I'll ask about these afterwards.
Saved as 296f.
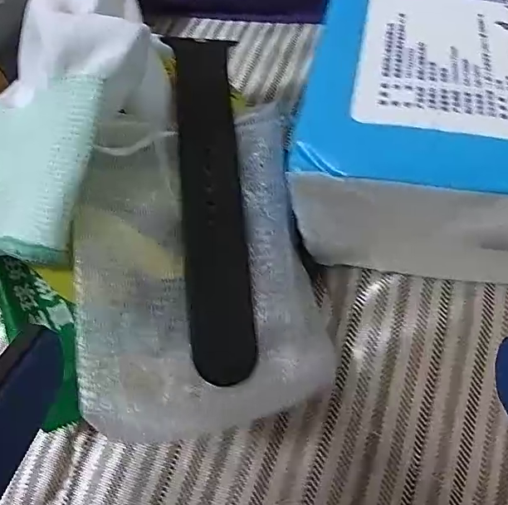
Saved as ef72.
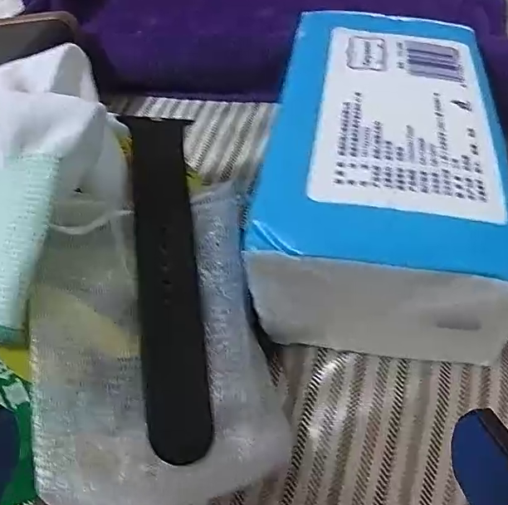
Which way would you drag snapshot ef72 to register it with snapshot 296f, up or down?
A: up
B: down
A
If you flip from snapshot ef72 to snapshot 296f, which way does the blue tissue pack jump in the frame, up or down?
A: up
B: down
A
